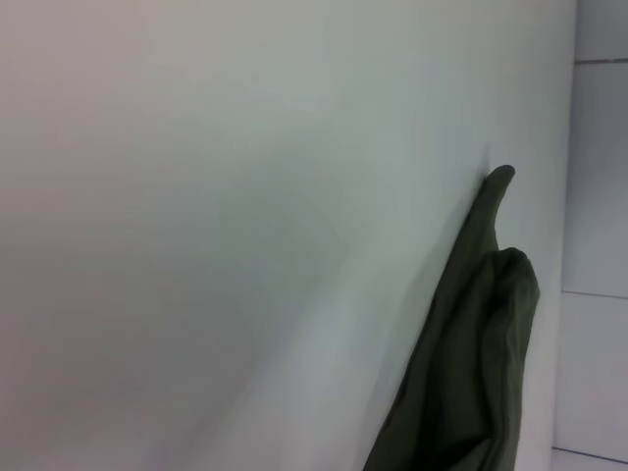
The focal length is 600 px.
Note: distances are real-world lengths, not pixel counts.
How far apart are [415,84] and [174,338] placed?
0.491 feet

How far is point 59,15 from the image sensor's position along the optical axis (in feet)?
0.256

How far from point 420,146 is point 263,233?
4.71 inches

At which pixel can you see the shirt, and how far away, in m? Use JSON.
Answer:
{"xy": [472, 372], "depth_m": 0.239}

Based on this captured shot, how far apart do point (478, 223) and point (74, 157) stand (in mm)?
261

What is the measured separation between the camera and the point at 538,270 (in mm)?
675

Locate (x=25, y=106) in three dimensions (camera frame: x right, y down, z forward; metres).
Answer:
(-0.035, -0.017, 0.075)

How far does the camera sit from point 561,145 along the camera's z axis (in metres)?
0.795

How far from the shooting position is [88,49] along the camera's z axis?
0.082 metres

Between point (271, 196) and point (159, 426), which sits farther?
point (271, 196)

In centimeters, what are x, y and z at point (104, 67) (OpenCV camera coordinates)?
(-2.8, -2.4, 8.4)

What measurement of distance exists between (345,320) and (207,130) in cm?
8.4

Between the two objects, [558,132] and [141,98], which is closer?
[141,98]

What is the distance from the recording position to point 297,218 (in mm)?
140

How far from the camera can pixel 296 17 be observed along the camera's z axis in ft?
0.435

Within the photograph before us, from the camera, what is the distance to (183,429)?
0.107 meters

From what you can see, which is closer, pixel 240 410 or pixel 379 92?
pixel 240 410

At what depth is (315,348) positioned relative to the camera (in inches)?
6.12
